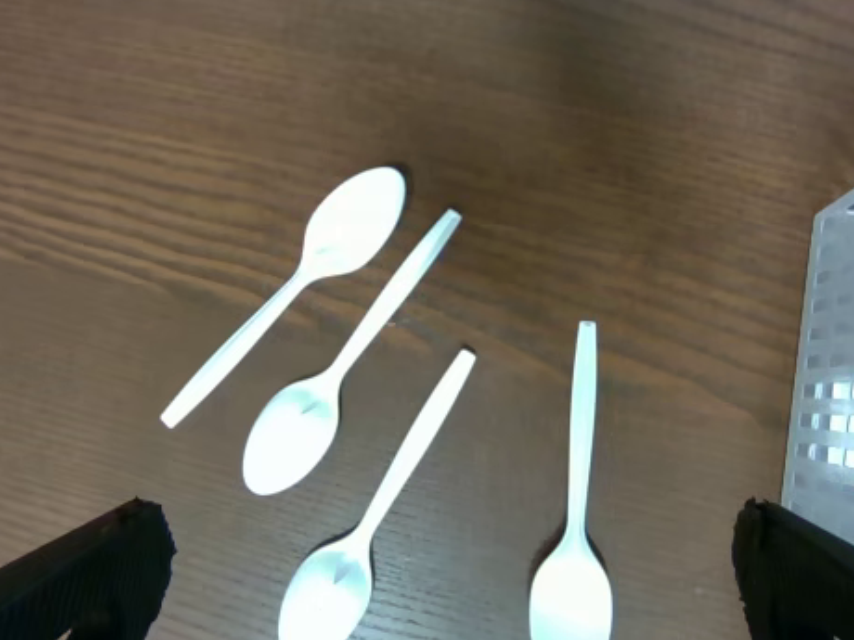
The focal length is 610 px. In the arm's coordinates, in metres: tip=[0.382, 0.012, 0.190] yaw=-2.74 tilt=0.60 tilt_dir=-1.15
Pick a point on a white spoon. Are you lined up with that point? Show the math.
White spoon: at (294, 431)
Going straight down, the gripper lands at: (446, 450)
Offset right in the picture ≈ -0.074 m
Offset up in the picture ≈ 0.008 m
Picture right, in the arm's axes = (cos(yaw), sin(yaw)) = (cos(-2.74), sin(-2.74)) = (-0.920, -0.391)
Picture up, in the arm's axes = (-sin(yaw), cos(yaw)) = (0.391, -0.920)
Move = offset right × picture right + offset up × picture up = -0.074 × (-0.920, -0.391) + 0.008 × (0.391, -0.920) = (0.071, 0.022) m
Target = tip + move = (0.382, 0.012) + (0.071, 0.022) = (0.453, 0.034) m
Distance to move = √(0.071² + 0.022²) = 0.074 m
Lined up (within 0.02 m)? 0.074 ≥ 0.02, so no
